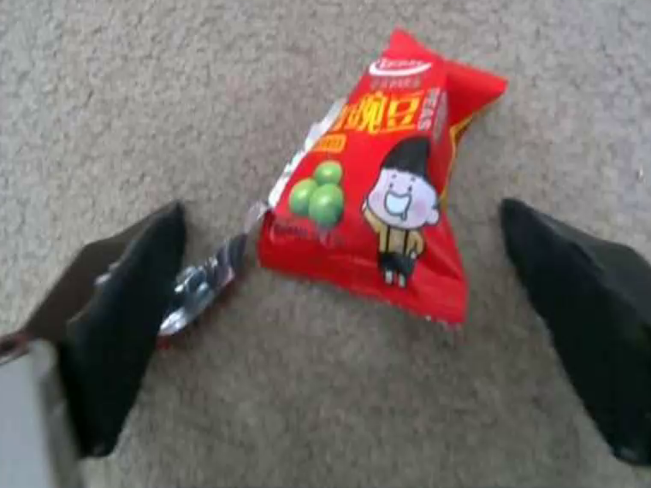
For the spot at pixel x=564, y=106 versus the red snack wrapper at x=376, y=194, the deeper object is the spot at pixel x=564, y=106.
The estimated distance from the red snack wrapper at x=376, y=194 to the spot at pixel x=590, y=255 is 4.8 centimeters.
Looking through the camera, the spot at pixel x=144, y=201 is about 12.1 centimeters away.
The distance from the camera to the spot at pixel x=91, y=350 is 7.4 centimeters.
The range from the camera to the spot at pixel x=496, y=92 is 12.1 centimeters.
The camera sees the spot at pixel x=590, y=255 at a depth of 9.3 centimeters.
The spot at pixel x=127, y=365 is at a depth of 8.7 centimeters.
